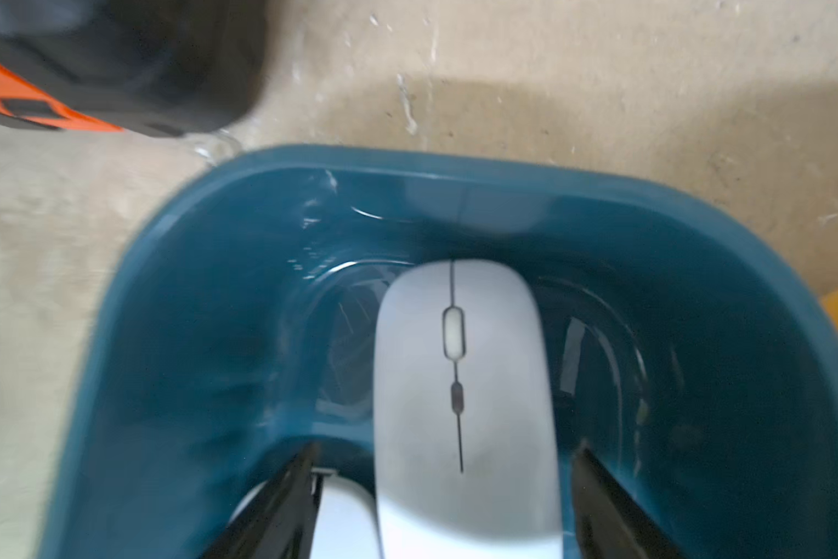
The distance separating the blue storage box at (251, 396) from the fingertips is 81 mm.
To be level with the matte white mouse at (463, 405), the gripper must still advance 14 mm.
